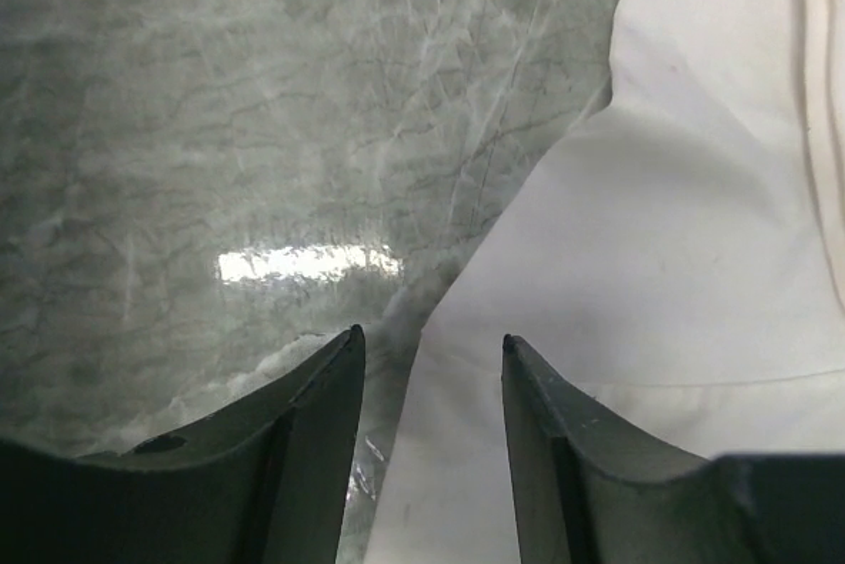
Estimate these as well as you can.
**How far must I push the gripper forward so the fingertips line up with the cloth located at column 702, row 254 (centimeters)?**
about 3.6 cm

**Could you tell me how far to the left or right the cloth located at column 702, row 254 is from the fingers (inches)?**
right 3.3 in

